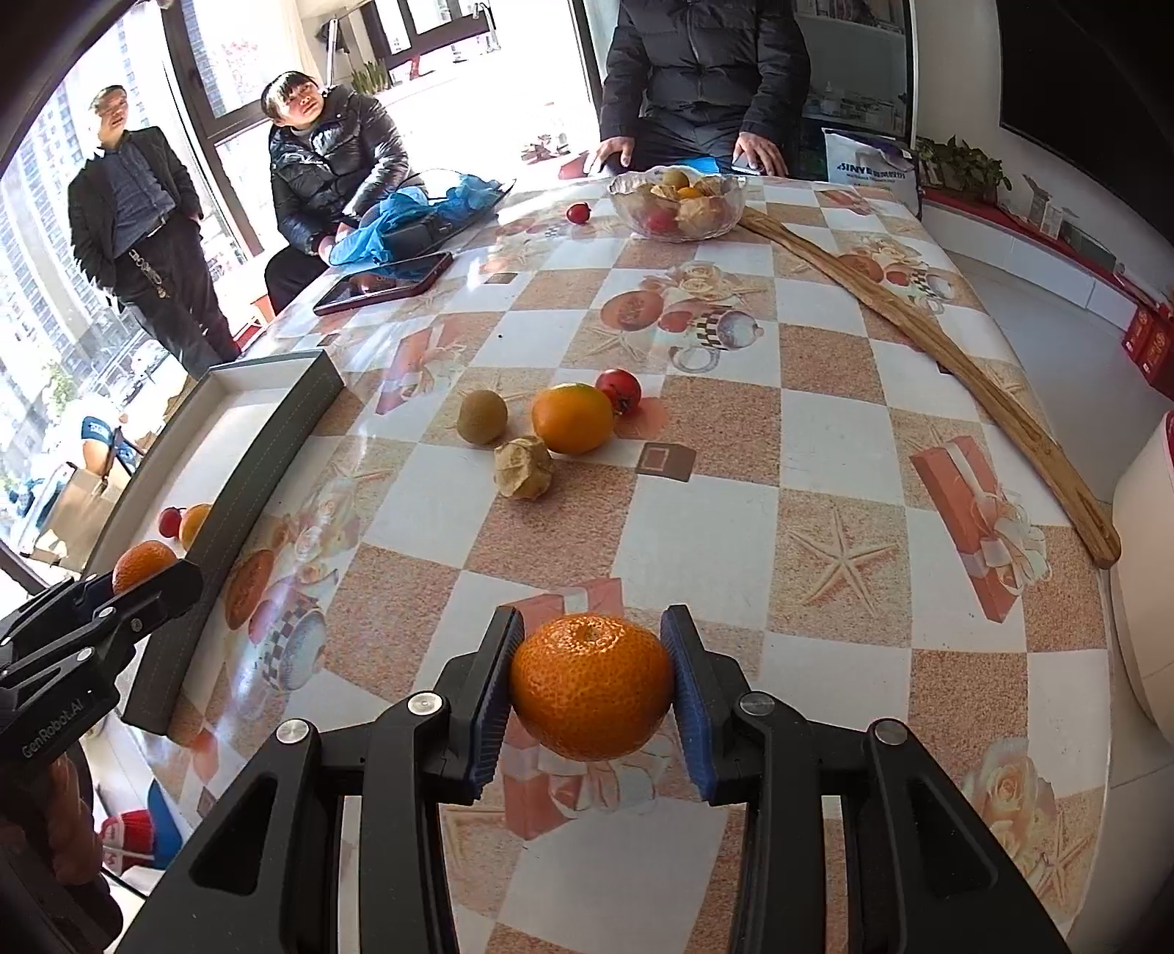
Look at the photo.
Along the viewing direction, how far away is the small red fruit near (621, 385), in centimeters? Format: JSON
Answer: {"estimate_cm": 21.2}
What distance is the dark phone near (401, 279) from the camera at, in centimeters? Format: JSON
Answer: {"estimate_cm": 38.4}
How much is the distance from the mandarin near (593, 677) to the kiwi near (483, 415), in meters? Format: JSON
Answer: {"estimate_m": 0.160}
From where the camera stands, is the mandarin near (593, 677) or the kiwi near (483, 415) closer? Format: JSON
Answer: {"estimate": "mandarin"}
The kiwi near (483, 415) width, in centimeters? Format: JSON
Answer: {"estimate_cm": 2.5}
